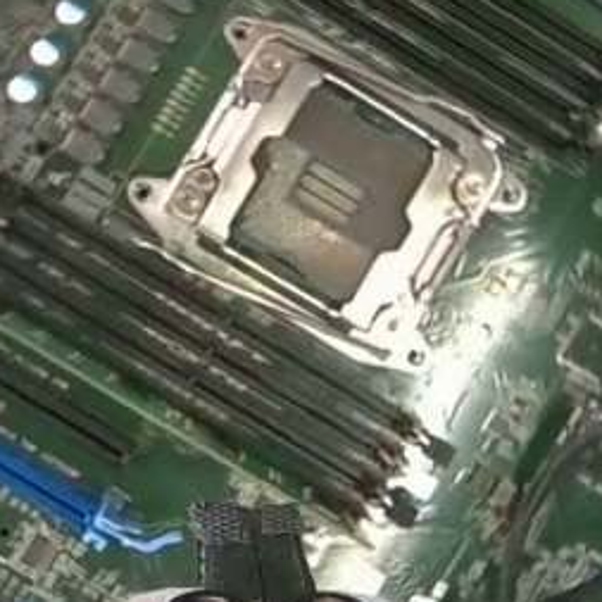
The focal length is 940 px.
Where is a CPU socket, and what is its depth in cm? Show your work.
Pixel: (329, 196)
Endpoints: (211, 121), (453, 263)
Size in pixels = √((453 − 211)² + (263 − 121)²) = 281 px
True size ≈ 8.2 cm
Distance = focal length × true size ÷ size in pixels = 940 × 8.2 ÷ 281 = 27.4 cm
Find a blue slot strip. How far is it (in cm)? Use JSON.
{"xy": [91, 512], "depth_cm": 26.6}
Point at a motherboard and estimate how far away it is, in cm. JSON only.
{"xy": [191, 177], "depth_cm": 27.5}
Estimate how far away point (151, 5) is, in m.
0.28
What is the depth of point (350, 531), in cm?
27.5
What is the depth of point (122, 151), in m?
0.28
